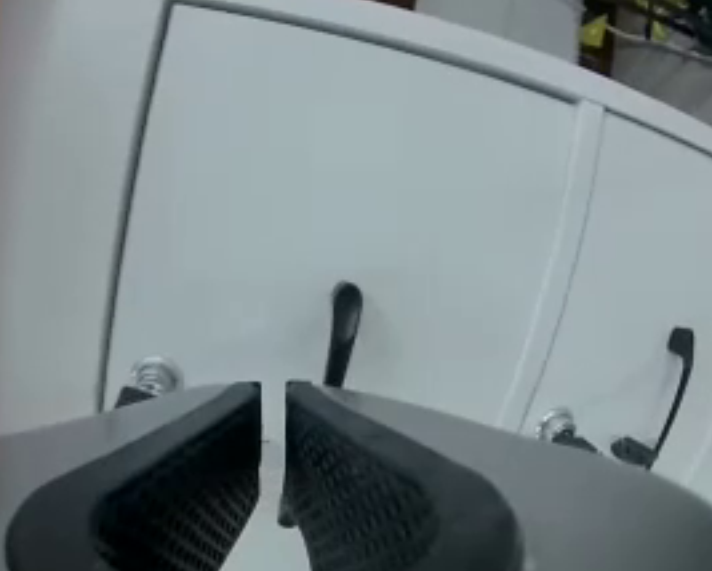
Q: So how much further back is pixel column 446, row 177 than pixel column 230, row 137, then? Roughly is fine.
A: 0.02 metres
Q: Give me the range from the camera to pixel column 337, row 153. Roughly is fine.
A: 0.14 metres
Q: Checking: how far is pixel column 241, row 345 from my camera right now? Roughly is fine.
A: 0.15 metres
